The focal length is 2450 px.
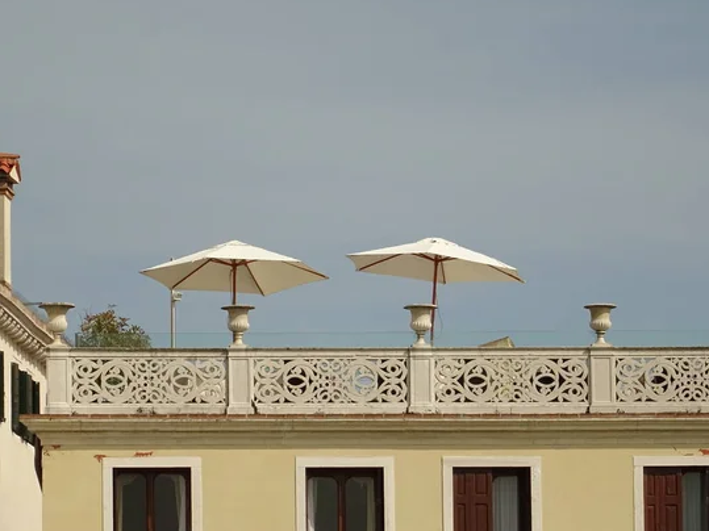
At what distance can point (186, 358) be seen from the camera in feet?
121

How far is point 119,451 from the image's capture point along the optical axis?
3652 centimetres

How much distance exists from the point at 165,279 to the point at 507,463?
22.6ft

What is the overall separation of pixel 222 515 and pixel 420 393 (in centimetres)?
349

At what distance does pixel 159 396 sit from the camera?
36.7 m

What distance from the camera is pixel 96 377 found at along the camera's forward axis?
36765mm

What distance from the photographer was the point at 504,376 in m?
37.1

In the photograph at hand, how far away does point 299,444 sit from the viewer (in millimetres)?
36746

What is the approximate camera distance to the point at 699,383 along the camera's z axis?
1462 inches

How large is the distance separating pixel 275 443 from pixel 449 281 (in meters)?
6.17

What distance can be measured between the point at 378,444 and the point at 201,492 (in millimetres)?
2739

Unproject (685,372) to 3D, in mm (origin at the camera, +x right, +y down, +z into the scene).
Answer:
(5022, 1624, 37145)

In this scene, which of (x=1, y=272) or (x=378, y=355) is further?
(x=1, y=272)

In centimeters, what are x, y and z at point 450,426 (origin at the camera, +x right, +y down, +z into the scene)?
(144, 242, 3675)

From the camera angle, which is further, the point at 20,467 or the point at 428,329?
the point at 20,467

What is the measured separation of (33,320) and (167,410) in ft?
42.3

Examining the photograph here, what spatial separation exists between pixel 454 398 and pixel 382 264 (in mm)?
4578

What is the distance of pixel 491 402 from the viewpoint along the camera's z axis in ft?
121

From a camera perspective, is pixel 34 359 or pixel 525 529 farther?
pixel 34 359

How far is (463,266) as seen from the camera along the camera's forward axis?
41352 millimetres

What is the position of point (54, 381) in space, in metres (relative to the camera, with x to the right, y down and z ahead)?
(-4.49, 1.74, 36.64)
